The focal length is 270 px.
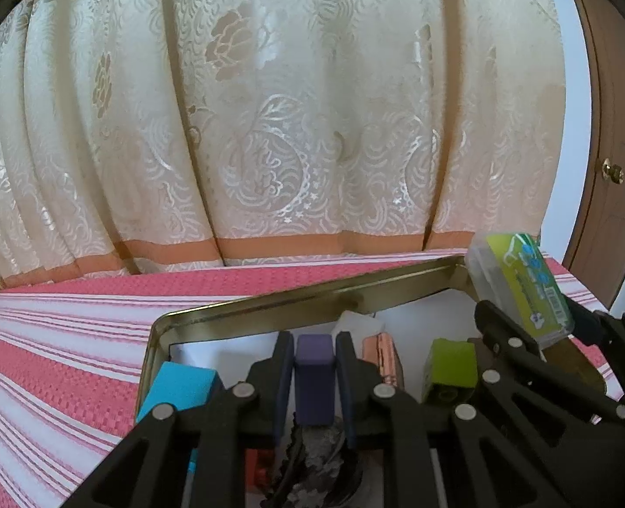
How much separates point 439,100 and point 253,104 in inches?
7.99

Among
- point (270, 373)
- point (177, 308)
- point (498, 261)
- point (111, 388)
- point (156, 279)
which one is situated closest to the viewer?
point (270, 373)

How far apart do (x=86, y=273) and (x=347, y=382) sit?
1.385 ft

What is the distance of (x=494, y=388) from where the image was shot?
0.067 meters

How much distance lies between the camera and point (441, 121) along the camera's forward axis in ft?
0.842

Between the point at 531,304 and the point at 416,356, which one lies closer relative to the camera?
the point at 531,304

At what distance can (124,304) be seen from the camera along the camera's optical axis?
0.260 meters

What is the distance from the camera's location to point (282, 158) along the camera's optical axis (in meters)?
0.268

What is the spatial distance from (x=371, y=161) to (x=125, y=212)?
32.0 centimetres

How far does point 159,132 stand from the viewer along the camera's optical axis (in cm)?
22.7

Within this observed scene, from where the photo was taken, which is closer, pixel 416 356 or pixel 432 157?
pixel 416 356

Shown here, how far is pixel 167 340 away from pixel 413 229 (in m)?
0.303

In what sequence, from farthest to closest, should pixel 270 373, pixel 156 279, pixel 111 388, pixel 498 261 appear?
1. pixel 156 279
2. pixel 111 388
3. pixel 498 261
4. pixel 270 373

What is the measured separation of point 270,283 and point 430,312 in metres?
0.172

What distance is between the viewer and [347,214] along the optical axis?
0.323 metres

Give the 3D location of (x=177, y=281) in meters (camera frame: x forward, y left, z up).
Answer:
(0.299, 0.166, -0.032)

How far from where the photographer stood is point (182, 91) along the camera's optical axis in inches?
8.99

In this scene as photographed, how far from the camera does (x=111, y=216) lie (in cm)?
29.3

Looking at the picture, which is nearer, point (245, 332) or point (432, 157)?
point (245, 332)

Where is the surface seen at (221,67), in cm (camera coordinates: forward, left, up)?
(21.3, 9.1, 19.2)

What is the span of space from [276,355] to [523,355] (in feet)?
0.337

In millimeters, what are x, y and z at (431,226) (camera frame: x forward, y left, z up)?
(331, -158, 39)

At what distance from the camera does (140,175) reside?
254mm
